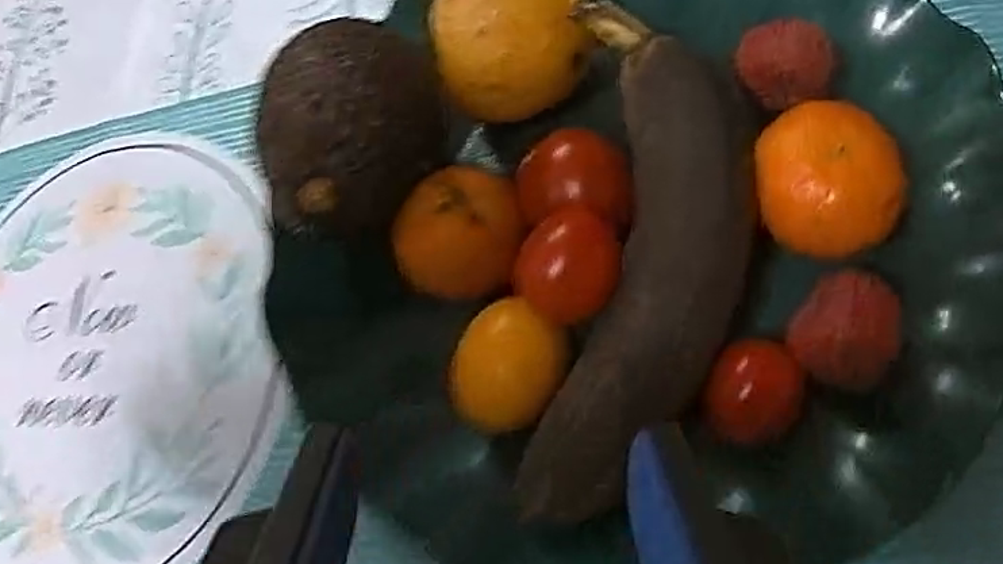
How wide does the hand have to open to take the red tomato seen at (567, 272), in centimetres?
approximately 2.7 cm

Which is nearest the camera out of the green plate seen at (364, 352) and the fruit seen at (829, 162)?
the fruit

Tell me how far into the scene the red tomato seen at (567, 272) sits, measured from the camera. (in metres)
approximately 0.213 m

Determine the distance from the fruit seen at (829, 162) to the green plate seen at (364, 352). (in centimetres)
approximately 14.4 cm

